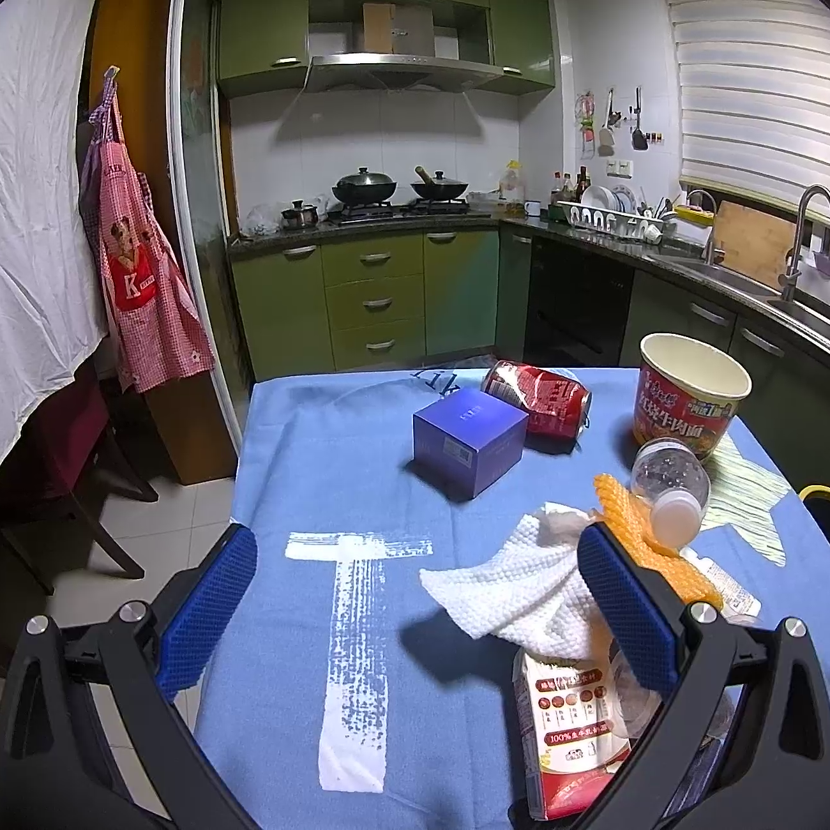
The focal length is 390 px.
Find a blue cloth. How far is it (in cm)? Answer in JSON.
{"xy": [327, 442], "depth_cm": 41.3}
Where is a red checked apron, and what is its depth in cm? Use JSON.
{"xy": [158, 332], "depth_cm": 95.2}
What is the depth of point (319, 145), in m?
1.683
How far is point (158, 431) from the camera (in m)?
1.222
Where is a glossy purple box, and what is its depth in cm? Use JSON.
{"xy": [470, 436], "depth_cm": 32.5}
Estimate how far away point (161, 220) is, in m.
0.842
